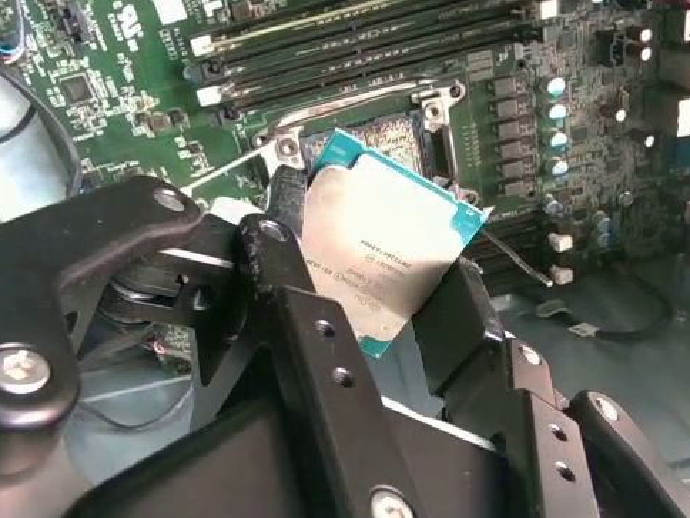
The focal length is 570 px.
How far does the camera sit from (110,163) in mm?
273

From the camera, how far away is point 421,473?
0.079 m

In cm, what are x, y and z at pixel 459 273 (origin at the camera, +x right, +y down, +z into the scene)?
(2.9, 0.4, 14.4)

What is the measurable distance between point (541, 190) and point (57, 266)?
0.265 metres

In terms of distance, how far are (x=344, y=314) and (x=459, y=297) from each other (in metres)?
0.055

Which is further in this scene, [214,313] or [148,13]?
[148,13]

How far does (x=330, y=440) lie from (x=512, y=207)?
256 millimetres

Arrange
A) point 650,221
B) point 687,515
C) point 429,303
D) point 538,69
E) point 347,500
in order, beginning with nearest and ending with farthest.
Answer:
point 347,500, point 687,515, point 429,303, point 538,69, point 650,221

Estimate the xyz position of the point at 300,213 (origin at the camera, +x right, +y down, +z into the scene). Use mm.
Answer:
(-10, -10, 129)

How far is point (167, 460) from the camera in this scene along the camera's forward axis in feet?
0.209

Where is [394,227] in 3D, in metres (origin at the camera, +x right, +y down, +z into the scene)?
(0.012, -0.008, 0.141)

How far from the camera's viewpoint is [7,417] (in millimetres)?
55

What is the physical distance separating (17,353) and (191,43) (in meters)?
0.200

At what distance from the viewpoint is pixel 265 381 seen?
86 mm

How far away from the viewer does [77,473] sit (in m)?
0.063

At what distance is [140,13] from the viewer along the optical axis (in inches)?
9.61

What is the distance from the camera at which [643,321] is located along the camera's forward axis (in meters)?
0.281

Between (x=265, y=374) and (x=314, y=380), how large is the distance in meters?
0.014

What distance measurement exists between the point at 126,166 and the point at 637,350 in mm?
262

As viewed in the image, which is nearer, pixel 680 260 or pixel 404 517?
pixel 404 517

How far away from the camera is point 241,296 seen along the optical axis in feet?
0.341

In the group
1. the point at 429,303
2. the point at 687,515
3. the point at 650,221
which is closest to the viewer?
the point at 687,515

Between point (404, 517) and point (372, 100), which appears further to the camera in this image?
point (372, 100)
